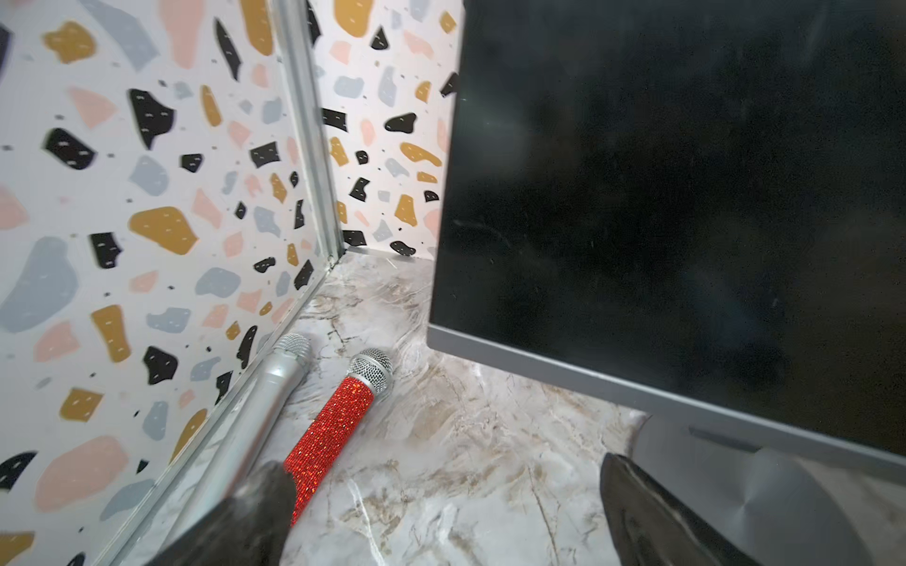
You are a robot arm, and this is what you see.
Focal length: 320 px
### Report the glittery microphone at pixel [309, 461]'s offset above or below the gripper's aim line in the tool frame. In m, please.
down 0.162 m

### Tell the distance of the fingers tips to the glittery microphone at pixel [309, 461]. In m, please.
0.238 m

